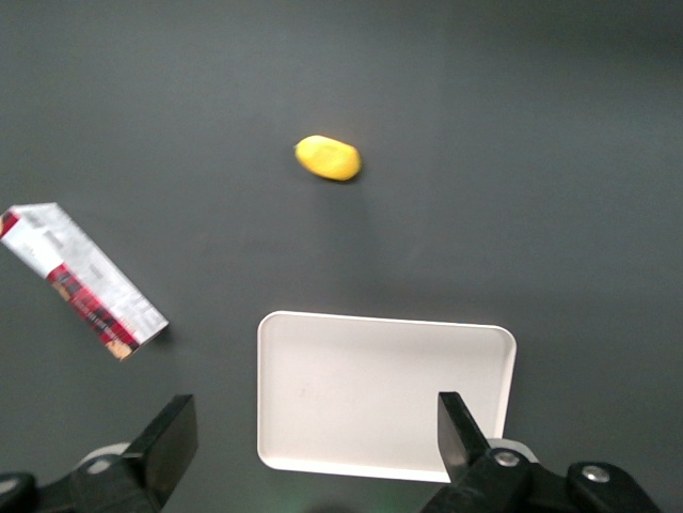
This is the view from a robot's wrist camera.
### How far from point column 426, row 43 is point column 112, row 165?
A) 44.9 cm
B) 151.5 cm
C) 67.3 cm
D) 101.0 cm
A

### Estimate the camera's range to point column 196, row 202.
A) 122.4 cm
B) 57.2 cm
B

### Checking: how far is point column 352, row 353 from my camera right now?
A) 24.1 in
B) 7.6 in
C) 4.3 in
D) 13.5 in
A

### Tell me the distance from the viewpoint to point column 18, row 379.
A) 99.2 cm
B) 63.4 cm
B

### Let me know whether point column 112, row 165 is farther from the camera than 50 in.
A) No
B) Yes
A

